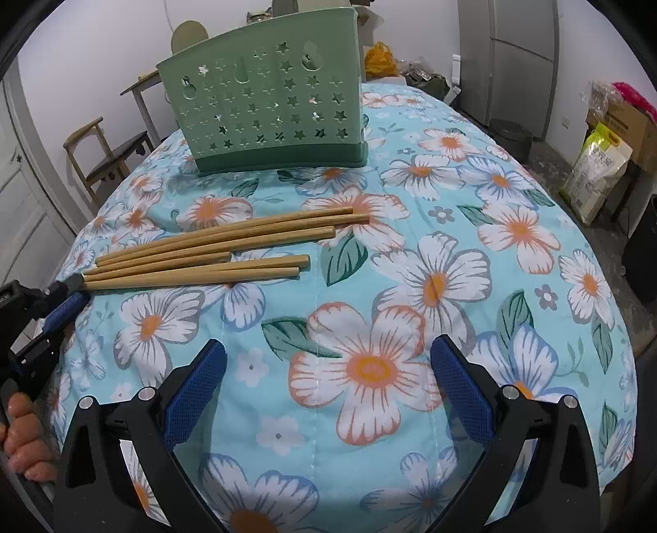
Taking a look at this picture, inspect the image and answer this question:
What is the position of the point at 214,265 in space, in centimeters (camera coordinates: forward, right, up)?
(14.3, -6.7, 0.4)

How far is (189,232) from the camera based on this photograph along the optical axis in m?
0.172

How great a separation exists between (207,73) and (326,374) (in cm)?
23.8

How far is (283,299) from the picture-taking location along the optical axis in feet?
0.412

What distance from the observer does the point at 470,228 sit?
0.462 ft

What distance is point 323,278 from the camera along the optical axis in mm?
131

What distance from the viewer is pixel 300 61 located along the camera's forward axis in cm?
13.9

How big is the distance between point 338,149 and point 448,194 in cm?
9.9

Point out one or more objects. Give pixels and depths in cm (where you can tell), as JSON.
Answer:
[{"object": "blue floral cloth", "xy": [411, 287], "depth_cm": 12.1}, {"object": "grey cabinet", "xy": [522, 53]}, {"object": "wooden chair", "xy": [107, 156]}, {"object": "green perforated utensil holder", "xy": [271, 111], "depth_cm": 17.8}]

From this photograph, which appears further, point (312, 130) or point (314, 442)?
point (312, 130)

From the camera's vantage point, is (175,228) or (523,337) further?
(175,228)

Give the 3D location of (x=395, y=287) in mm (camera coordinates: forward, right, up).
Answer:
(122, 35, -8)

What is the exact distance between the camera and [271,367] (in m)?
0.103

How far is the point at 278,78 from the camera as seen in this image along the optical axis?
0.152 m

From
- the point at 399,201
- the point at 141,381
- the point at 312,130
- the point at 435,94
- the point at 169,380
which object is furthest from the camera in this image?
the point at 435,94

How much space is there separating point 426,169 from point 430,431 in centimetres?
18.4

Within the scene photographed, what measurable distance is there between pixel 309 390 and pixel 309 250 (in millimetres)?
79

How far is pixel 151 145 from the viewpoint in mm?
1174
